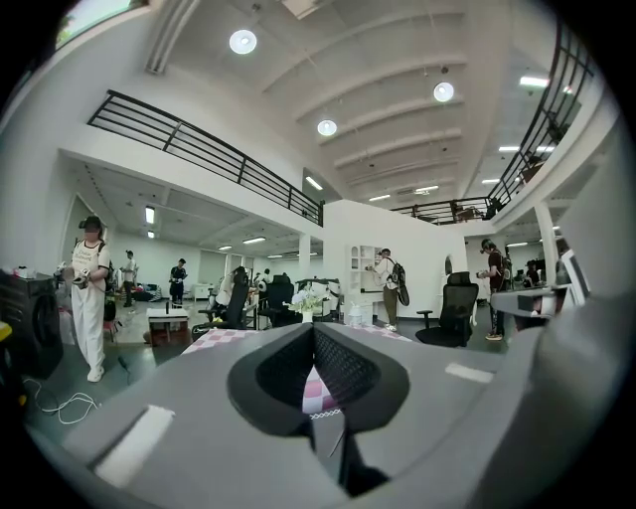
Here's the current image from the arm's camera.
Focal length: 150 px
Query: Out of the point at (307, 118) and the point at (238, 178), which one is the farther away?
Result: point at (307, 118)
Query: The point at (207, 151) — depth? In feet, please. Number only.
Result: 7.1
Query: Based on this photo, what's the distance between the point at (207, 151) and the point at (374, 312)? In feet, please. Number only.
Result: 17.4
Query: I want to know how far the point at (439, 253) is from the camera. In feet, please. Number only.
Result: 9.6
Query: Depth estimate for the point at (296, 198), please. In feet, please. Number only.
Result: 13.8
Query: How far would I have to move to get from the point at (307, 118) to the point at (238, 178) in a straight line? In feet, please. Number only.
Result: 11.1
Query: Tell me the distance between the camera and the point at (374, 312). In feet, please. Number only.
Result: 12.1
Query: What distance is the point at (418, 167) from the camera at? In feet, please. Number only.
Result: 16.1
